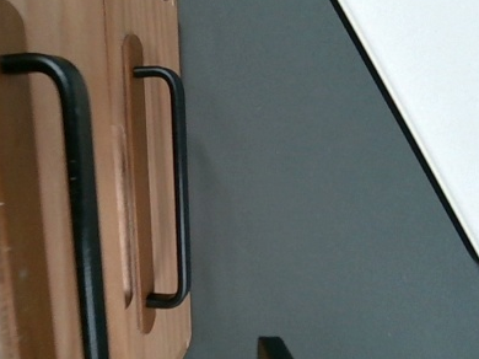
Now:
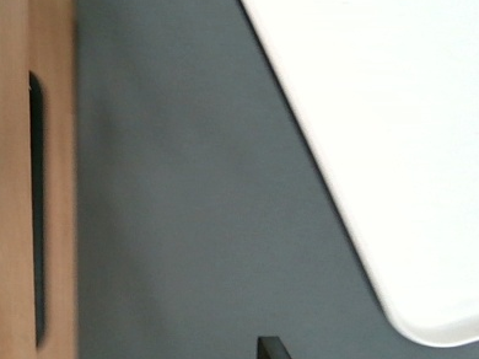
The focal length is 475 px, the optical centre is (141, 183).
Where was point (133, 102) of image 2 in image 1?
[234, 91]
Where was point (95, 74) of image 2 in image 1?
[198, 68]
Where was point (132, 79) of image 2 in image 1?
[232, 70]
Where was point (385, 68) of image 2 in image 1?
[472, 42]
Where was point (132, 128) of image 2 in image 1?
[234, 114]
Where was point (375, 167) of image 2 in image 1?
[466, 133]
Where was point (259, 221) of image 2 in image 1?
[357, 189]
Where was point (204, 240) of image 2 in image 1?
[305, 209]
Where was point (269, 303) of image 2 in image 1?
[369, 262]
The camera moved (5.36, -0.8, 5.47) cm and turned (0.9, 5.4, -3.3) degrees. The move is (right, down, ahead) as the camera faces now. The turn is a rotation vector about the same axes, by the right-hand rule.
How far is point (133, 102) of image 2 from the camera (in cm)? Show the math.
Same point in image 1: (234, 91)
Lens distortion: small
With the camera's turn undone = (234, 91) rotated by (-0.9, -5.4, 3.3) degrees = (193, 104)
Disparity in x = 193 − 133 = 60 px
Pixels from centre = 193 − 141 = 52 px
Depth = (focal length × move right − pixels from centre × move ahead) / disparity = (475 × 5.36 − 52 × 5.47) / 60 = (2546 − 284.44) / 60 = 2261.56 / 60 = 37.7 cm
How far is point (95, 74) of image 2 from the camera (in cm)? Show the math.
Same point in image 1: (198, 68)
Lens distortion: small
With the camera's turn undone = (198, 68) rotated by (-0.9, -5.4, 3.3) degrees = (159, 79)
Disparity in x = 159 − 95 = 64 px
Pixels from centre = 159 − 141 = 18 px
Depth = (focal length × move right − pixels from centre × move ahead) / disparity = (475 × 5.36 − 18 × 5.47) / 64 = (2546 − 98.46) / 64 = 2447.54 / 64 = 38.2 cm
